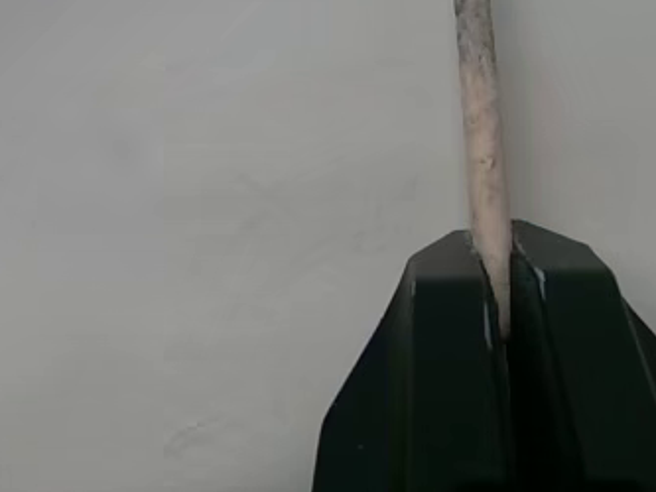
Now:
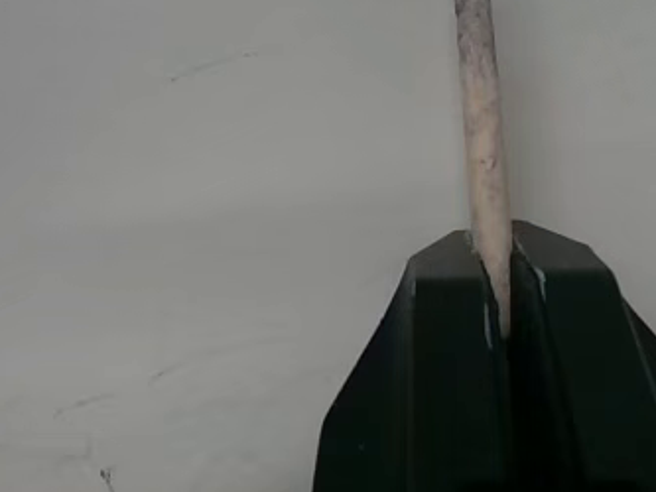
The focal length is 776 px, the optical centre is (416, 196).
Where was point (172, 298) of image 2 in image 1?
[176, 36]
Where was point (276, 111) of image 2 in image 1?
out of view
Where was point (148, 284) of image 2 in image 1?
[156, 25]
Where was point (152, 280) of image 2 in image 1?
[159, 21]
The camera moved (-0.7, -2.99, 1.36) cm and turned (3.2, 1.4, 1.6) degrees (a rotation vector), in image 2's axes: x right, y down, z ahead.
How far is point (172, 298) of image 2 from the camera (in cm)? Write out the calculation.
Match in image 1: (176, 36)
Lens distortion: small
With the camera's turn undone = (176, 36) rotated by (-3.2, -1.4, -1.6) degrees = (154, 87)
Disparity in y = 87 - 298 = -211 px
Pixels from centre = 87 - 196 = -109 px
Depth = (focal length * move down - pixels from centre * move ahead) / disparity = (776 * (-2.99) - (-109) * 1.36) / (-211) = (-2320.24 - (-148.24)) / (-211) = -2172 / (-211) = 10.3 cm
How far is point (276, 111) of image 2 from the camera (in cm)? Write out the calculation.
Match in image 1: out of view, so can't triangulate
Depth ~ 11.0 cm
